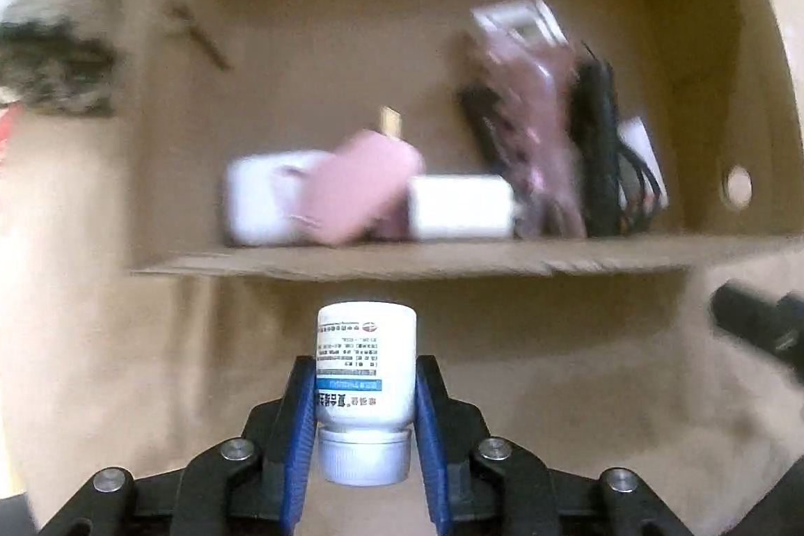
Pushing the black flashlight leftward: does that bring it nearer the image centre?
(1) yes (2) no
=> (1)
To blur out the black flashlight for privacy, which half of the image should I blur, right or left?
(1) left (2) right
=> (2)
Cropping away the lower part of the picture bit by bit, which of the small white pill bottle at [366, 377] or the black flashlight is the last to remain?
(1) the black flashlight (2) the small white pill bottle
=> (1)
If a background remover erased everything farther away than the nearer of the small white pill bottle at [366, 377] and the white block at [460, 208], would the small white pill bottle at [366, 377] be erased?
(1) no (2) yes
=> (1)
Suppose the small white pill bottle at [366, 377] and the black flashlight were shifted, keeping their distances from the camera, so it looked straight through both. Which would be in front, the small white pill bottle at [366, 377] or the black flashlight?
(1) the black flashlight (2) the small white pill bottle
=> (2)
